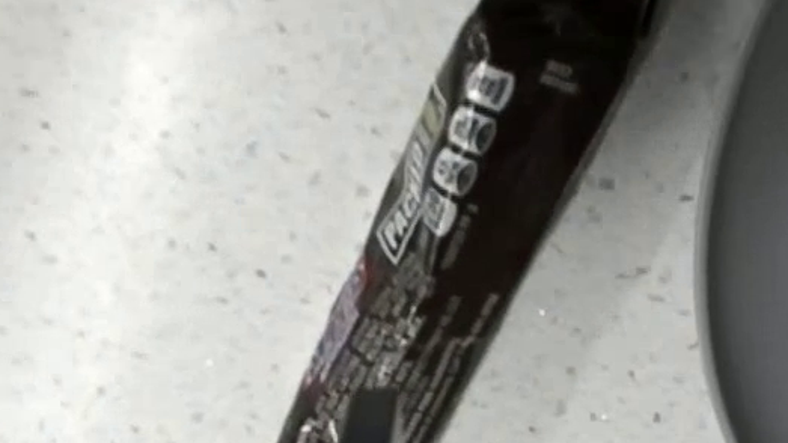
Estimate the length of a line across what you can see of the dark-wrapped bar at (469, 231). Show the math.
True size ≈ 3.3 cm
Endpoints: (384, 191), (532, 261)
Size in the image = √((532 - 384)² + (261 - 191)²) = 164 px
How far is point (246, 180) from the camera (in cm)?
23.3
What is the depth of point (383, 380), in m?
0.220
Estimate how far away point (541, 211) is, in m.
0.206
